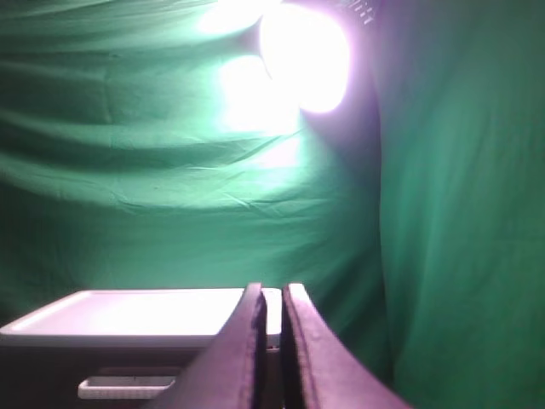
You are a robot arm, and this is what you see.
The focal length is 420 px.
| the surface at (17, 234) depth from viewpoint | 68.0 cm |
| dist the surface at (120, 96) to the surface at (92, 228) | 22.5 cm |
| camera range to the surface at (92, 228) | 69.0 cm |
